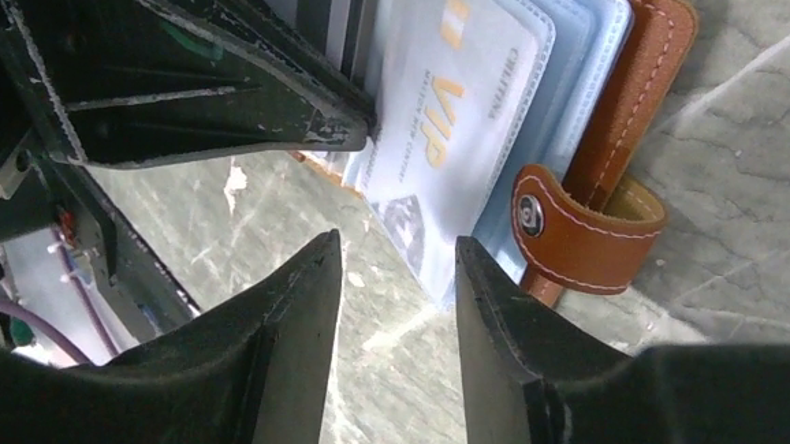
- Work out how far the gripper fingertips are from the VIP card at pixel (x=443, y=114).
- 3.6cm
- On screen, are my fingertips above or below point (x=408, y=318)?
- above
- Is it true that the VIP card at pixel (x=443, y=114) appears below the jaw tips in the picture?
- no
